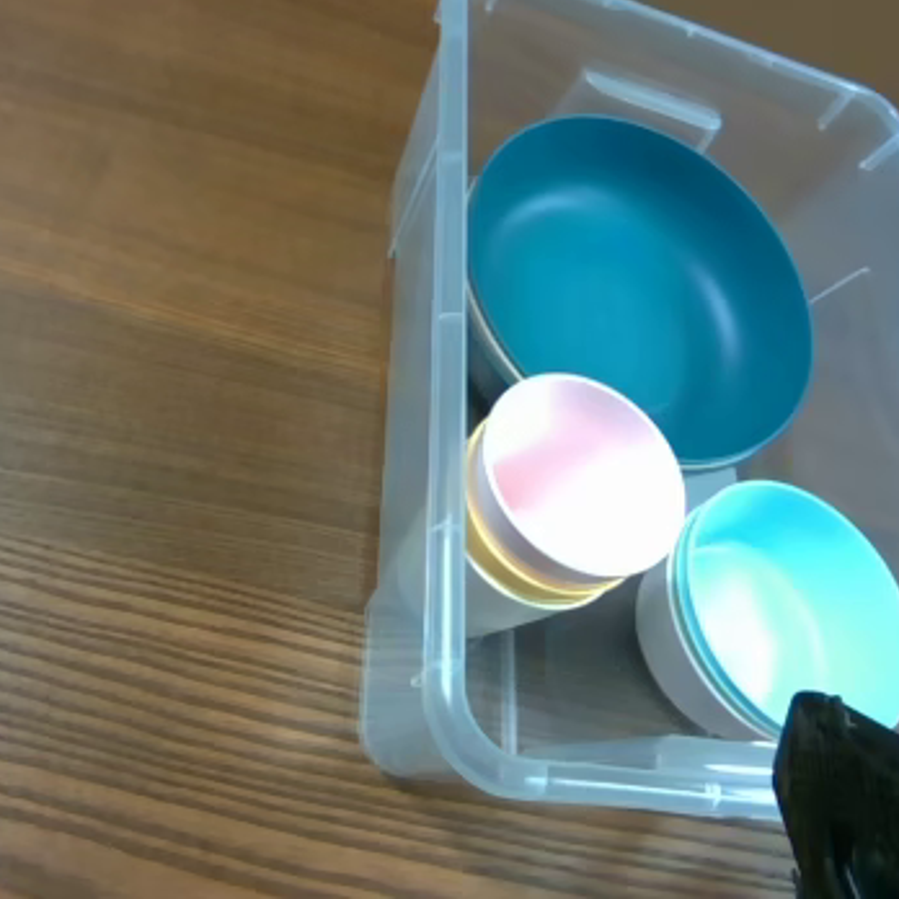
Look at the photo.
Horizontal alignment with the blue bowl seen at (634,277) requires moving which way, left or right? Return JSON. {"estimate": "right"}
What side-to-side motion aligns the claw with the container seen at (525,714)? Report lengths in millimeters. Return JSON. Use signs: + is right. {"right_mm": 64}
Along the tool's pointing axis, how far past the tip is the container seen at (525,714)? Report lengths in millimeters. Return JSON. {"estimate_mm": 213}
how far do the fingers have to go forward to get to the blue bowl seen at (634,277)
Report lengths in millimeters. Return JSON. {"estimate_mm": 404}
